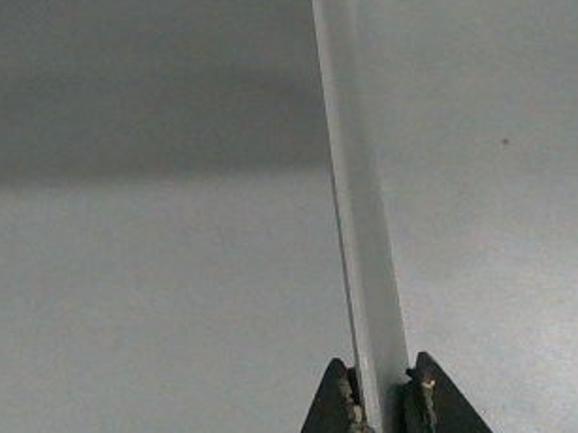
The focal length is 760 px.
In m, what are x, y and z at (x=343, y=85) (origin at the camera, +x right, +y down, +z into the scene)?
(0.008, -0.021, 0.118)

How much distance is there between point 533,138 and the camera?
13.0cm

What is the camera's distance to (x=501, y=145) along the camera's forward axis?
129 millimetres

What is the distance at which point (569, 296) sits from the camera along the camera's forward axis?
0.113 meters

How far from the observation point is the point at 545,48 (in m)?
0.137

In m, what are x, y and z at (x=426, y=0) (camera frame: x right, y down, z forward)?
(0.024, -0.038, 0.131)

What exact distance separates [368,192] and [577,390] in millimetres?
41

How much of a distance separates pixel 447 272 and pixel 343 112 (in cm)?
2.9

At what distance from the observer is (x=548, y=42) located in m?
0.136

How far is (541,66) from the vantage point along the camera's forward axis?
0.448 feet

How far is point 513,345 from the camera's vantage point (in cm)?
10.7

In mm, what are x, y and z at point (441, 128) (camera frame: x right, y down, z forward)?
(26, -15, 131)

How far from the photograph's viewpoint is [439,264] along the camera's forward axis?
4.52 inches

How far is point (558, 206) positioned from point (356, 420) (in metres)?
0.061

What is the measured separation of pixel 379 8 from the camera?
5.13 inches
